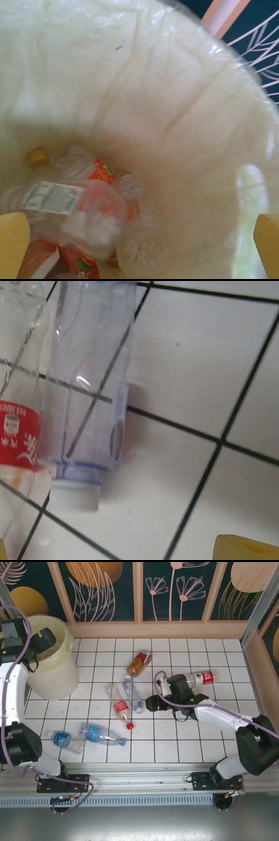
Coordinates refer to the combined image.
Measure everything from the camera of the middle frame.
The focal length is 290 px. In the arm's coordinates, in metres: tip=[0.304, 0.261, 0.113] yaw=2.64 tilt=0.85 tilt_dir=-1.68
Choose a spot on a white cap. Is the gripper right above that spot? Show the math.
White cap: pixel (75, 497)
Where the gripper would land: (172, 542)
Offset right in the picture ≈ -0.047 m
Offset up in the picture ≈ 0.028 m
Picture right, in the arm's axes = (cos(yaw), sin(yaw)) = (cos(2.64), sin(2.64)) = (-0.877, 0.481)
Picture up, in the arm's axes = (-sin(yaw), cos(yaw)) = (-0.481, -0.877)
Move = offset right × picture right + offset up × picture up = -0.047 × (-0.877, 0.481) + 0.028 × (-0.481, -0.877) = (0.028, -0.047) m
Target = tip + move = (0.304, 0.261) + (0.028, -0.047) = (0.332, 0.214) m
Length of the move = √(0.028² + (-0.047)²) = 0.055 m
Lined up (within 0.02 m)? 0.055 ≥ 0.02, so no
